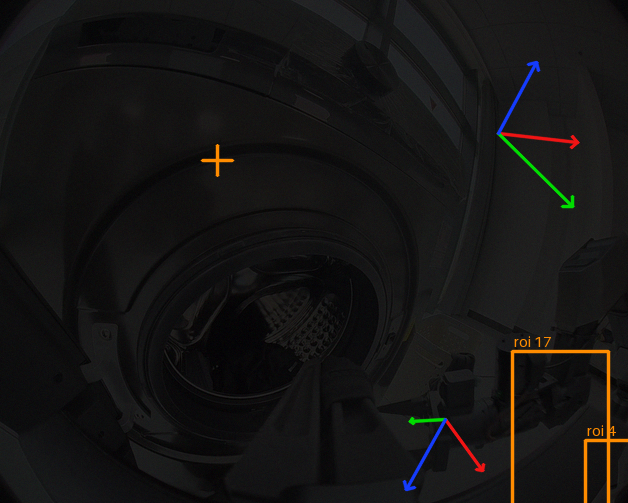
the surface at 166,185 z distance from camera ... 10.5 cm
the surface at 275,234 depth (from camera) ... 15.4 cm
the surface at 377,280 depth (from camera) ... 23.8 cm
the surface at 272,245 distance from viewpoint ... 15.3 cm
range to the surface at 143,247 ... 10.7 cm
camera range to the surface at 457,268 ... 175.3 cm
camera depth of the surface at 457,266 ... 175.2 cm
